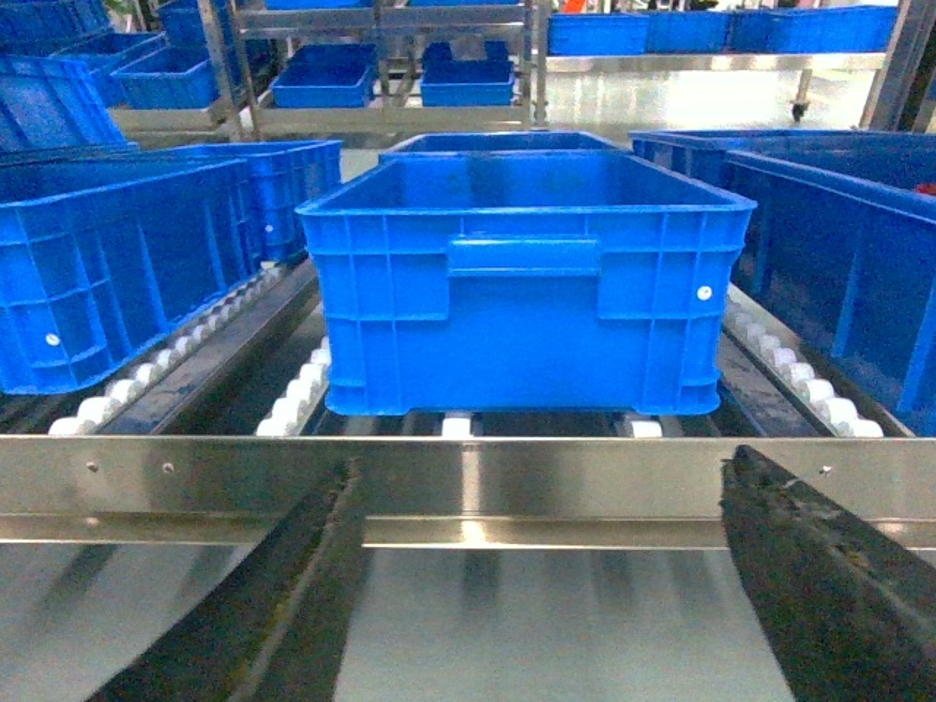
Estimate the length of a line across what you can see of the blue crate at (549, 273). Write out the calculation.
Real span ≈ 29.0 cm
Edge pixels: (319, 275), (730, 273)
Apparent span = √((730 − 319)² + (275 − 273)²) = 411 px
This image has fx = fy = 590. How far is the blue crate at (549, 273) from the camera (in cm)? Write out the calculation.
Depth = focal length × real span ÷ apparent span = 590 × 29.0 ÷ 411 = 41.6 cm
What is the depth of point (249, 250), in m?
0.846
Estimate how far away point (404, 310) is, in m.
0.426
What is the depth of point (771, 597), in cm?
7.5
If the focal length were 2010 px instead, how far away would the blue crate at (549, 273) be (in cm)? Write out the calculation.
Depth = focal length × real span ÷ apparent span = 2010 × 29.0 ÷ 411 = 141.8 cm
